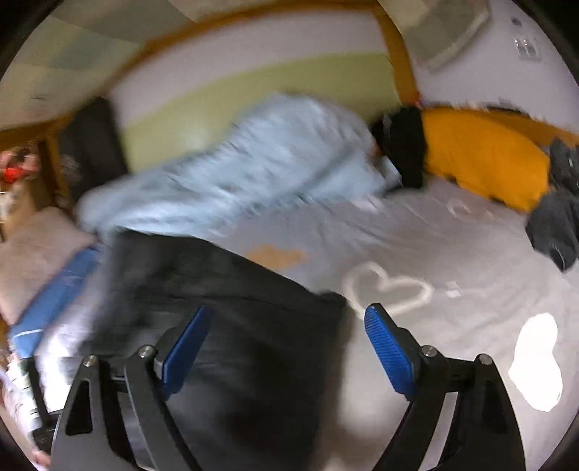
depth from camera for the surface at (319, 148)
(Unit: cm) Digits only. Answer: 57.1
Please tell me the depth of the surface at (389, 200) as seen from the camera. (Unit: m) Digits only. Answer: 0.540
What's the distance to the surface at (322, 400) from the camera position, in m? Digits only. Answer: 0.194
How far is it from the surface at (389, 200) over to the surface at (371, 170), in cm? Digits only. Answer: 10.7
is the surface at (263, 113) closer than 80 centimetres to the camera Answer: Yep.
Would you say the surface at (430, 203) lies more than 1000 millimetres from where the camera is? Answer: Nope.
